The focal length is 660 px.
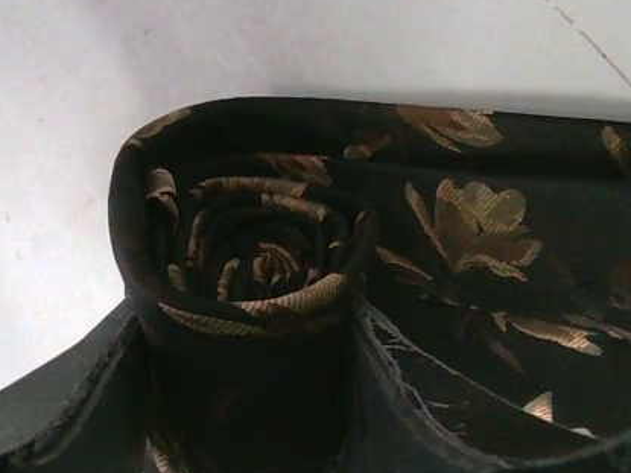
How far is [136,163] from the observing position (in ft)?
0.476

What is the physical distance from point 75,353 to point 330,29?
10.4cm

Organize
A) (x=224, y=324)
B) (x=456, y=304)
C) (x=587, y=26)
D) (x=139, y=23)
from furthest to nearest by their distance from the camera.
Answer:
(x=139, y=23)
(x=456, y=304)
(x=587, y=26)
(x=224, y=324)

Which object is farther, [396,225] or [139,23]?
[139,23]

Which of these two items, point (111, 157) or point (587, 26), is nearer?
point (587, 26)

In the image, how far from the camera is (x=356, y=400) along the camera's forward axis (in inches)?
4.97

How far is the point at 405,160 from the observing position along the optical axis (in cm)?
16.0

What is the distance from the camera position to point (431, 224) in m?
0.158

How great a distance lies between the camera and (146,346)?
123 millimetres

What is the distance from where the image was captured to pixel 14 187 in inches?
9.09

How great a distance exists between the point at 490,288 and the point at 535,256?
1.3 cm

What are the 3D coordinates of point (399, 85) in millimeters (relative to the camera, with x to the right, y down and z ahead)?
(20, -37, 161)

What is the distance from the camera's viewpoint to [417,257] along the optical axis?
0.161m

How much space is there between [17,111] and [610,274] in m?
0.191

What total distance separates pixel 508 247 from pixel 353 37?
6.3cm

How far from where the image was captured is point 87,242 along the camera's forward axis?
0.730 feet

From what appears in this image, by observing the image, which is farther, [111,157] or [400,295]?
[111,157]

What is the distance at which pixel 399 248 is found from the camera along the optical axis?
0.163m

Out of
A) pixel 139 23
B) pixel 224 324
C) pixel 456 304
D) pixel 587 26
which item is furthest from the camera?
pixel 139 23

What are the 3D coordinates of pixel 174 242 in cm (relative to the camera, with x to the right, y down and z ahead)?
(-3.2, 0.1, 14.6)

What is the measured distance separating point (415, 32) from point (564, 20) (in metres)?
0.032

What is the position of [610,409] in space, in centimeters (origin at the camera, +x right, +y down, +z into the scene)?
(6.7, 3.9, 15.5)

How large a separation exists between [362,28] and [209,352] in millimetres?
90
